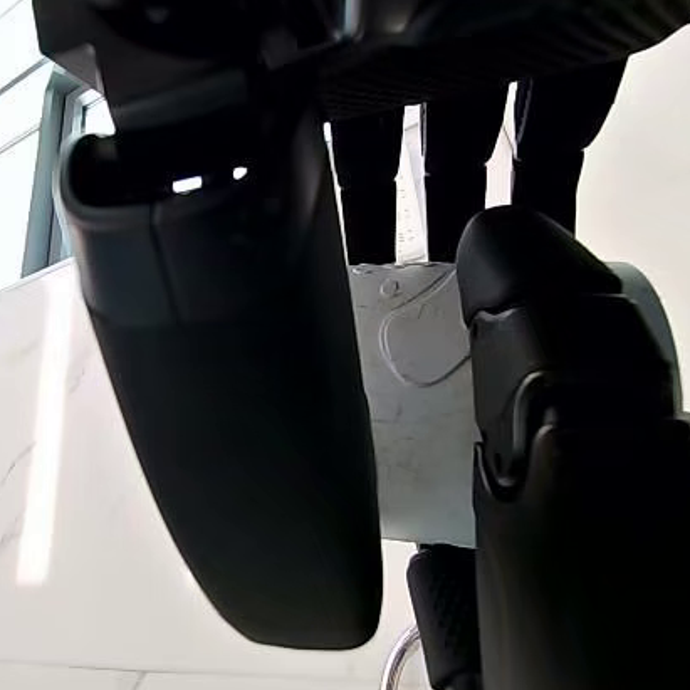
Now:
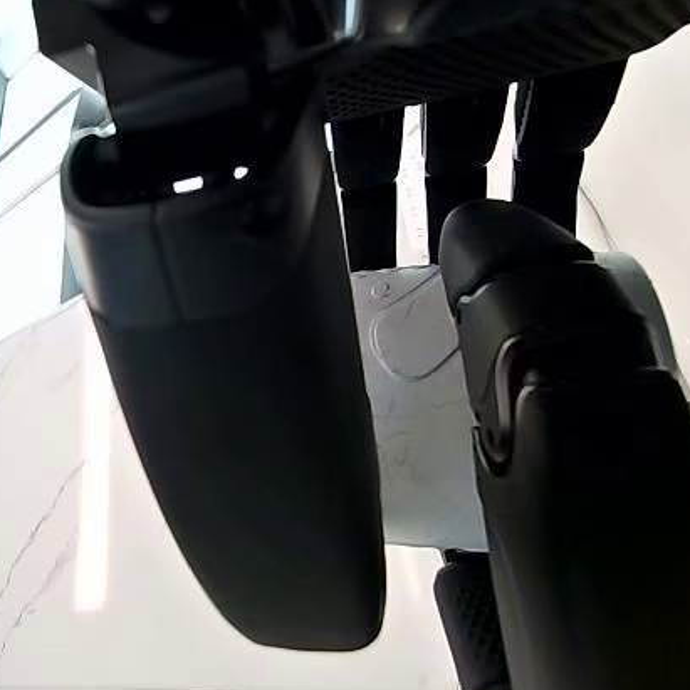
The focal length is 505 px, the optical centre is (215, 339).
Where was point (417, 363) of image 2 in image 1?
moved
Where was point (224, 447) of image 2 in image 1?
on the gripper
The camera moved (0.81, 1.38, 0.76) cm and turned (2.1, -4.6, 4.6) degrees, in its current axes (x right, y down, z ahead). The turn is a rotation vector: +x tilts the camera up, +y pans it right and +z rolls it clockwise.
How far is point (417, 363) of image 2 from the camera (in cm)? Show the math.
Match in image 1: it moved, so can't triangulate
Estimated depth: about 10.2 cm
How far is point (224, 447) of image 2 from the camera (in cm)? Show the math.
Match in image 1: it moves with the camera, so can't triangulate
Estimated depth: about 6.0 cm
